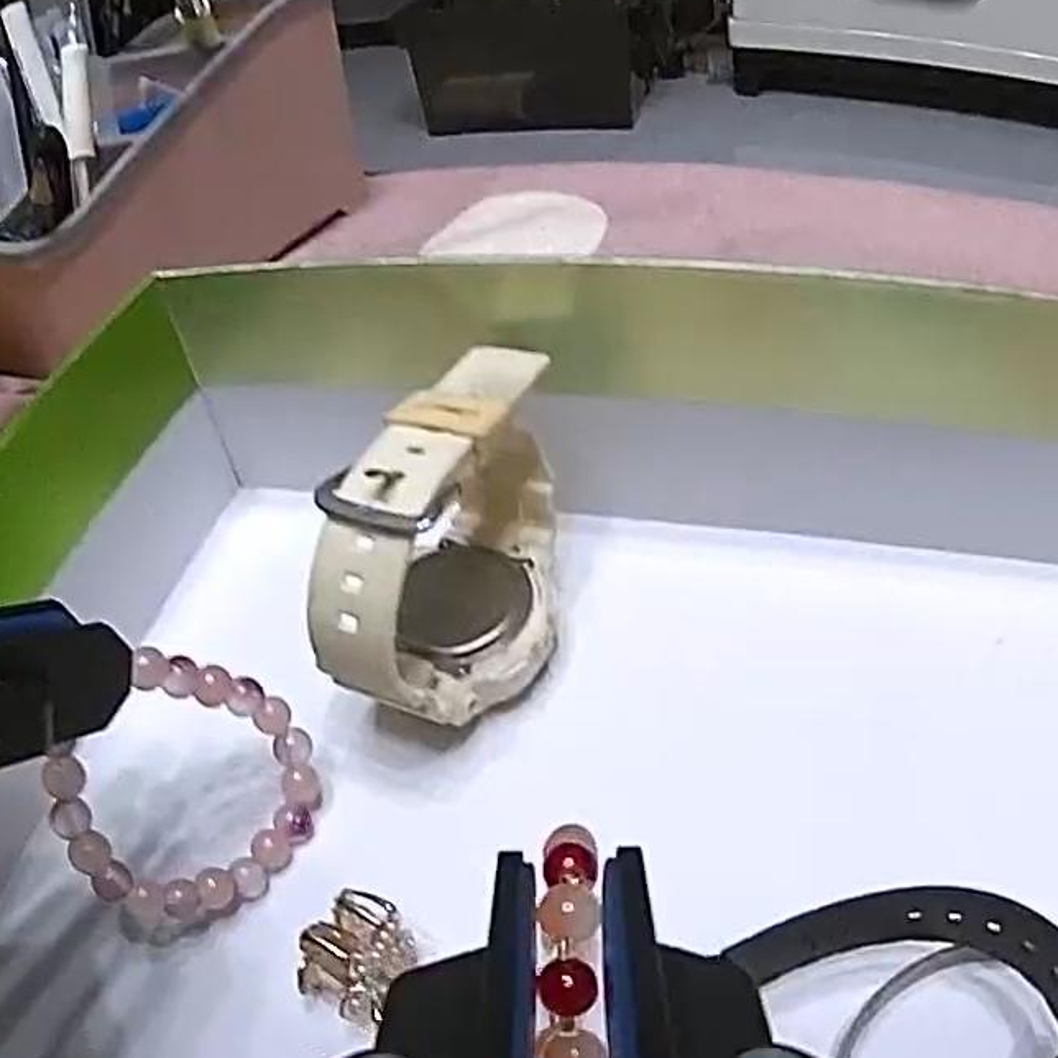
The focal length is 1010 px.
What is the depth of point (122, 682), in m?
0.159
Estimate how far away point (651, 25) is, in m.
1.494
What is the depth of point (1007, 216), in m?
0.334
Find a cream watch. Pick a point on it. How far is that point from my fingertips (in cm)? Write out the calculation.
Where the fingertips would meet: pixel (582, 902), depth ≈ 12.9 cm
Cream watch: pixel (473, 546), depth ≈ 22.5 cm
Ahead = object depth − fingertip depth = 22.5 − 12.9 = 9.6 cm
Right of the fingertips ≈ -2.3 cm
Down from the fingertips ≈ -5.4 cm
Total distance = √(ahead² + right² + down²) = √(9.6² + (-2.3)² + (-5.4)²) = 11.3 cm
